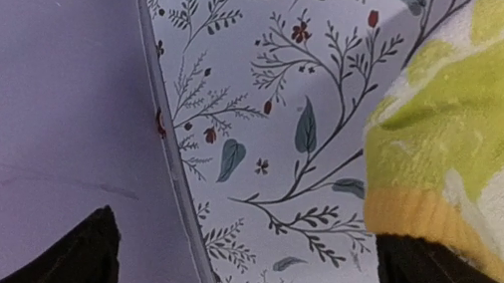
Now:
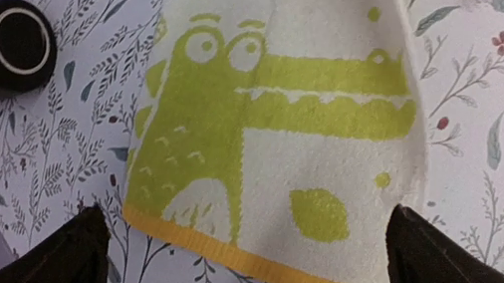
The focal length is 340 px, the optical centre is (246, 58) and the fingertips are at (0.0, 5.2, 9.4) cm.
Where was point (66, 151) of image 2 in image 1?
out of view
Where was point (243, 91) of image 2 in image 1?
out of view
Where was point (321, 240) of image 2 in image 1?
out of view
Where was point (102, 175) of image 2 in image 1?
[356, 5]
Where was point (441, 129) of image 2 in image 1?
out of view
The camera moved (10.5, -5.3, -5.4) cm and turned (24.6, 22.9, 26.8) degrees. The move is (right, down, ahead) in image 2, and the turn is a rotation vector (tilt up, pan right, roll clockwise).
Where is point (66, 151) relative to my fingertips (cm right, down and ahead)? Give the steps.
In image 1: out of view, so can't triangulate
Depth by eye ~ 27.8 cm
Right of the camera ~ -16.7 cm
Down from the camera ~ 8.7 cm
Offset = (right, down, depth) - fingertips = (-16.7, 8.7, 27.8) - (0.0, 5.2, 9.4) = (-16.7, 3.5, 18.4) cm
Between the fingers? no
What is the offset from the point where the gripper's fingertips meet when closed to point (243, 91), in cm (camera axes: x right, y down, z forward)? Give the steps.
In image 1: out of view, so can't triangulate
Depth by eye ~ 22.1 cm
Right of the camera = (x - centre x) * depth / focal length = (243 - 246) * 22.1 / 340 = -0.2 cm
Down from the camera = (y - centre y) * depth / focal length = (91 - 58) * 22.1 / 340 = 2.1 cm
Offset = (right, down, depth) - fingertips = (-0.2, 2.1, 22.1) - (0.0, 5.2, 9.4) = (-0.2, -3.1, 12.7) cm
Between the fingers? no
